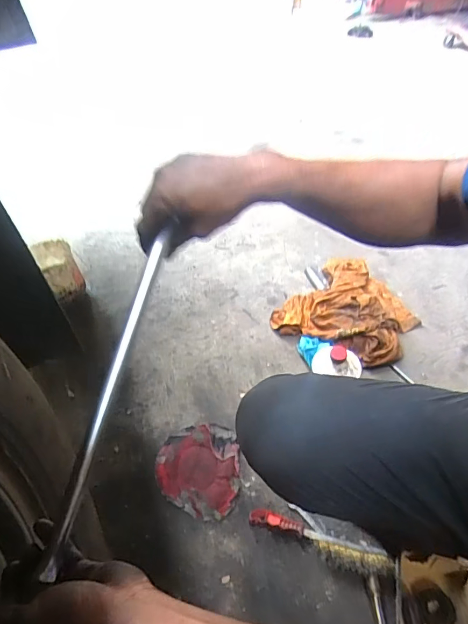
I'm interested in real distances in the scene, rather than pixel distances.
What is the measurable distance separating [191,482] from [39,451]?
35.4cm

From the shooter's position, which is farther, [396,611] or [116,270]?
[116,270]

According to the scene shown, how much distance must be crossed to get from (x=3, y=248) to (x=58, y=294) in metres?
0.474

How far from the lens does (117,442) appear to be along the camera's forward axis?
83.5cm

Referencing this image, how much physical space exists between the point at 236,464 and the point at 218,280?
0.546 metres

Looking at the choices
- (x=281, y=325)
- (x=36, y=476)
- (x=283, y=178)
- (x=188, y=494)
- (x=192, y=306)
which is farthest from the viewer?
(x=192, y=306)

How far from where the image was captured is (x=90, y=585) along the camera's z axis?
293 mm

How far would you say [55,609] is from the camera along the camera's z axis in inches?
10.90

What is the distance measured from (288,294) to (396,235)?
660 mm

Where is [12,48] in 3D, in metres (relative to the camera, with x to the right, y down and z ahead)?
(-0.603, -0.718, 1.087)

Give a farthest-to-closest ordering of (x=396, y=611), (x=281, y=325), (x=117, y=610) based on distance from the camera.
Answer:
1. (x=281, y=325)
2. (x=396, y=611)
3. (x=117, y=610)

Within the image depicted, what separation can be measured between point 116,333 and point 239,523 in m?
0.553

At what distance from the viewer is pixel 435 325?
0.986 m

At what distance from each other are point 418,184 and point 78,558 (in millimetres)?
476

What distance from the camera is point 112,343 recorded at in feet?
3.289

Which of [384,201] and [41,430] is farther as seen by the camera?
[41,430]

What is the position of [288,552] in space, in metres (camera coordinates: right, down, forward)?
(0.092, 0.410, 0.681)

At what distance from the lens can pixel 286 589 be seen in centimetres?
64.7

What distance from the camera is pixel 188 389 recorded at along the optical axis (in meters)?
0.916

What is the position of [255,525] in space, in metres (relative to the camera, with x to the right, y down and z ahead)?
(0.037, 0.373, 0.697)

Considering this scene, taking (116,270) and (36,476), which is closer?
(36,476)

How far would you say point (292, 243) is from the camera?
1.207 meters

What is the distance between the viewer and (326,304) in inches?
38.45
